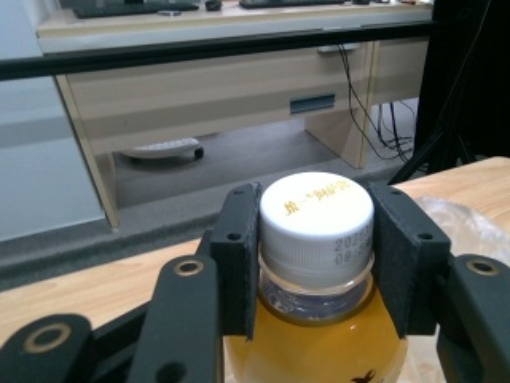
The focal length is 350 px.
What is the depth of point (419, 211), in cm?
8.3
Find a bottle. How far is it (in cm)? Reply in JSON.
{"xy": [327, 340], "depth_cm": 8.0}
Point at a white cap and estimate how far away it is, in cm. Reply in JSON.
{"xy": [316, 229], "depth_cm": 7.3}
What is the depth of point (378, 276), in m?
0.09
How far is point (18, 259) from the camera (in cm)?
122.2
